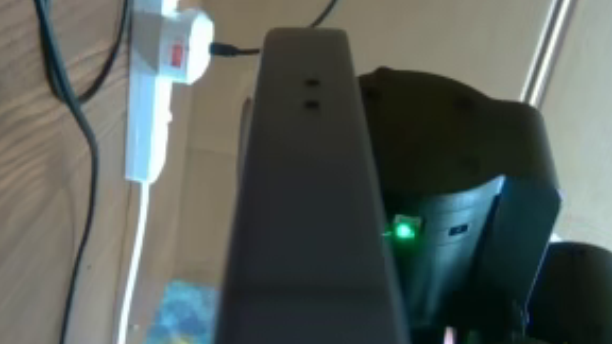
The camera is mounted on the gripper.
1. Range to the spot at pixel (188,128), in centimeters?
About 94.3 cm from the camera.
2. Range to the spot at pixel (528,213), in centimeters?
About 19.7 cm from the camera.
3. Range to the spot at pixel (168,5), in centimeters?
About 54.1 cm from the camera.
4. Range to the spot at pixel (219,98), in centimeters?
About 93.9 cm from the camera.
